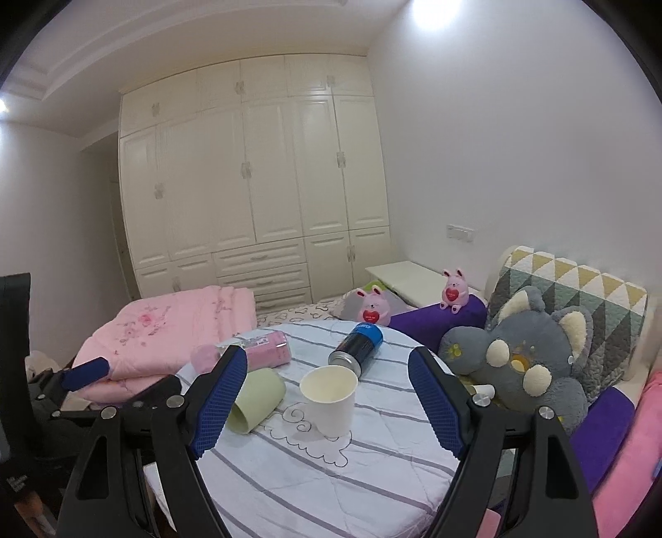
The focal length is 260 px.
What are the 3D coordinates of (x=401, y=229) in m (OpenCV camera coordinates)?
(0.630, -0.461, 2.047)

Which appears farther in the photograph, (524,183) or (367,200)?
(367,200)

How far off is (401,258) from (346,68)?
1.89 meters

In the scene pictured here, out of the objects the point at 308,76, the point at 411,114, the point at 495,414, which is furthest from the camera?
the point at 308,76

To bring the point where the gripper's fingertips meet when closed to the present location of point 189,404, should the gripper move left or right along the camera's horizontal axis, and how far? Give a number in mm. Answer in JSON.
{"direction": "left", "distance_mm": 49}

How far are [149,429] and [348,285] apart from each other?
228.0cm

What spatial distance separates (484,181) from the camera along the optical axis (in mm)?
1048

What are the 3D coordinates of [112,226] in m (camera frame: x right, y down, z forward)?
(-3.061, -0.830, 2.637)

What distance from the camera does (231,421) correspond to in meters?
0.34

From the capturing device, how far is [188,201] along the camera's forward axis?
71.35 inches

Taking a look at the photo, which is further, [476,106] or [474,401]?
[476,106]

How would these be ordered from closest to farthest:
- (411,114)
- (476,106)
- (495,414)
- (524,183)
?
(495,414)
(524,183)
(476,106)
(411,114)

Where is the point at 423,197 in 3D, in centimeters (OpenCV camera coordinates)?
(68.3, -60.9, 163.6)

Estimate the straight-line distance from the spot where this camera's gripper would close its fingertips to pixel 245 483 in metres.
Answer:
0.26

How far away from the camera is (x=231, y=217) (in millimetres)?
1939

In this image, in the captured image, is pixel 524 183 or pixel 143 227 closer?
pixel 524 183

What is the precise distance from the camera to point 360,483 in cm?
23.0

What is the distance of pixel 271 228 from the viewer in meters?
2.04

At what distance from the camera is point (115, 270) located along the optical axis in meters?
2.62

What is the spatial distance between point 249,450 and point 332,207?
79.72 inches

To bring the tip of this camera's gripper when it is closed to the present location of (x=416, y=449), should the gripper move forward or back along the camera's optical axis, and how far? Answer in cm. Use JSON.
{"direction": "forward", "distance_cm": 13.5}

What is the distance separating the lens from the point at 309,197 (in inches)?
80.37

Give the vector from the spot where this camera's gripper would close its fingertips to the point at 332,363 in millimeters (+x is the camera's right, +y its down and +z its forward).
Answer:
(9, 100, 299)

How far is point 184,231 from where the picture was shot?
187.1 cm

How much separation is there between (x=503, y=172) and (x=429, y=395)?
1271mm

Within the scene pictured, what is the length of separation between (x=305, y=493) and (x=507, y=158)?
1.35 m

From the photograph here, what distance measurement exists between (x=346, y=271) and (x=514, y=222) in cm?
154.1
